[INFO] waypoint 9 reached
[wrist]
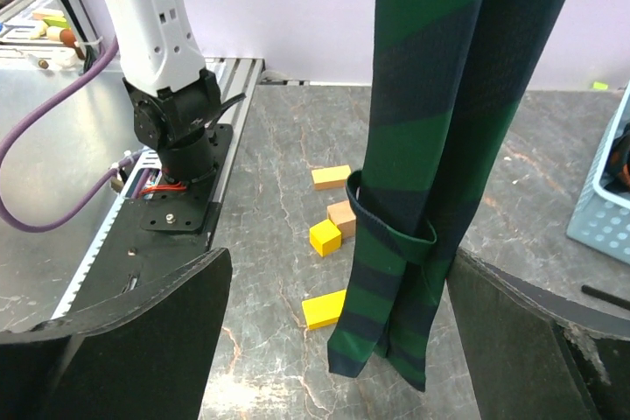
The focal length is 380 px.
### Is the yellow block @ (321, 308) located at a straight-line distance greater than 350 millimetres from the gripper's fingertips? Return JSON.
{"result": false}

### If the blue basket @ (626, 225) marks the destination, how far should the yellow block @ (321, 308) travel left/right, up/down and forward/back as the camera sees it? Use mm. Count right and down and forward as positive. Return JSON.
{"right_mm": 309, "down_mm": -78, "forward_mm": 23}

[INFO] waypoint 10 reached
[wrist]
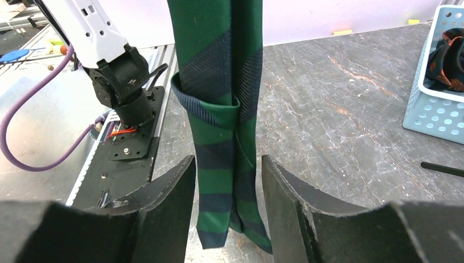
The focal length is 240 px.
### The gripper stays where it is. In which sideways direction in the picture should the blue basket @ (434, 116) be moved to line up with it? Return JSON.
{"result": "left"}

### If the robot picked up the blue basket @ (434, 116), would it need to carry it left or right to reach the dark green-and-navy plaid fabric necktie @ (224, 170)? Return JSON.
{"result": "left"}

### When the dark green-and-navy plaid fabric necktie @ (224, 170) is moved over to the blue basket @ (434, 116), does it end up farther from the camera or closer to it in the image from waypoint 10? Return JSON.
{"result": "farther"}

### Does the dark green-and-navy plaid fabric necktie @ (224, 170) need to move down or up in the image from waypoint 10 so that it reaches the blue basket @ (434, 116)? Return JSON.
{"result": "up"}

